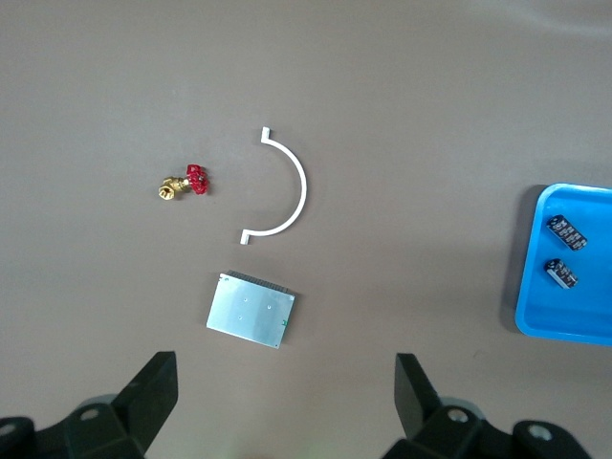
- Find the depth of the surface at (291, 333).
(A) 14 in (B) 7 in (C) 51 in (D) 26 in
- D
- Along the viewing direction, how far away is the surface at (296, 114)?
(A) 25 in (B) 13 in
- A
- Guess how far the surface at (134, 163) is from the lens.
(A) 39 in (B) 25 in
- B
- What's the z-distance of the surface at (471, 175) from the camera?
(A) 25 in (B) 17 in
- A
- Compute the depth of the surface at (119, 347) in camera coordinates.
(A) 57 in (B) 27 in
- B
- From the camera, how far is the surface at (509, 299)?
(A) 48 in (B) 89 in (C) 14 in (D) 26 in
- D
